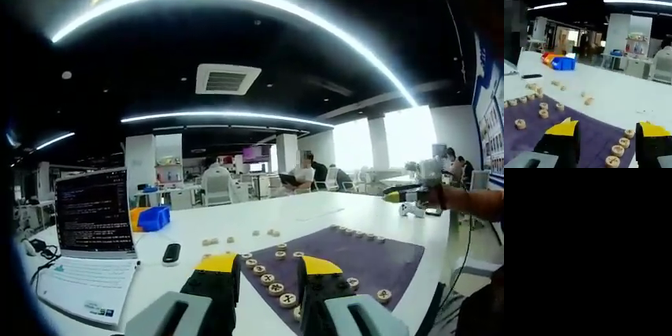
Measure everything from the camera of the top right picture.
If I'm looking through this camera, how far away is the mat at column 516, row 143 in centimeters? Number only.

23.8

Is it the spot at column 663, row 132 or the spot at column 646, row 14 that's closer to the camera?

spot at column 663, row 132

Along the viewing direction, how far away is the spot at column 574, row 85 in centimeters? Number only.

66.2

